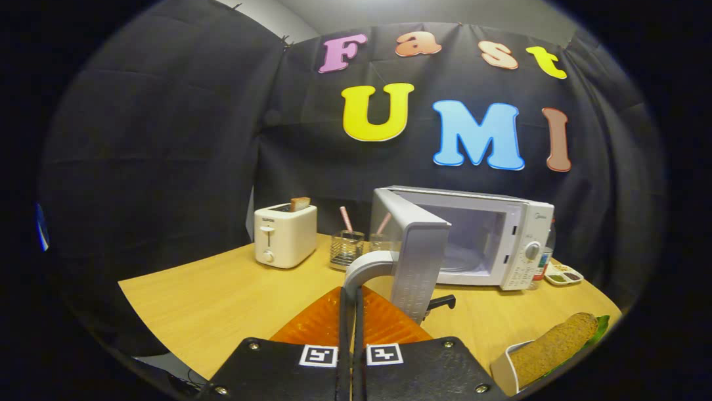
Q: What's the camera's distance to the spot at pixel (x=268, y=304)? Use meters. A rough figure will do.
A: 0.33
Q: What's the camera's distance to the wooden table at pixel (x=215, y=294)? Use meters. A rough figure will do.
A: 0.32
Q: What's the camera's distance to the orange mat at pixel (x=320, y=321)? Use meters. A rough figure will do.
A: 0.09
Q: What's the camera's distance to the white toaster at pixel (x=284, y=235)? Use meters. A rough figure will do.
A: 0.50
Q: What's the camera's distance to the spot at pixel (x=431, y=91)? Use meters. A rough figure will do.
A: 0.72
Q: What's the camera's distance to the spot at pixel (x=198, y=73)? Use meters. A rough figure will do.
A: 0.58
